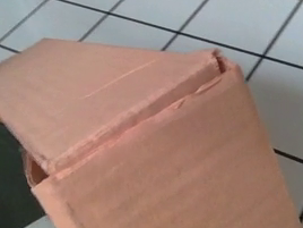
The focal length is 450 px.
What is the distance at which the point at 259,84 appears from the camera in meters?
0.42

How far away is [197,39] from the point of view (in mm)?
481

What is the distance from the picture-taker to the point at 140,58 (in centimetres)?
10.4

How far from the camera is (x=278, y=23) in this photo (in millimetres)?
473

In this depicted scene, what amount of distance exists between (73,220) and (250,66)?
0.39 m

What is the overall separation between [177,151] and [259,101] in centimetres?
34.1

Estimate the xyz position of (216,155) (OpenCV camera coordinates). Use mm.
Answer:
(12, 8, 83)

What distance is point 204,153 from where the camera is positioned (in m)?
0.08

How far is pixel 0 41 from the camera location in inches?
21.42

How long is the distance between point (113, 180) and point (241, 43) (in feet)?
1.34

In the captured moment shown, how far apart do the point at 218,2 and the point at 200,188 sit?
46.1 centimetres

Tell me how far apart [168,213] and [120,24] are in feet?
1.51

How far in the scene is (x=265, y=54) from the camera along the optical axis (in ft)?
1.46

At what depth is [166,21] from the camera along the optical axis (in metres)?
0.51

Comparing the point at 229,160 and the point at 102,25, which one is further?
the point at 102,25

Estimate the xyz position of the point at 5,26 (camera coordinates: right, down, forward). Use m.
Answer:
(-0.184, -0.109, 0.564)

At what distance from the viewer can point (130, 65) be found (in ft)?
0.34

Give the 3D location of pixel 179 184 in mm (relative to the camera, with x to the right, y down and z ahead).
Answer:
(5, 13, 80)
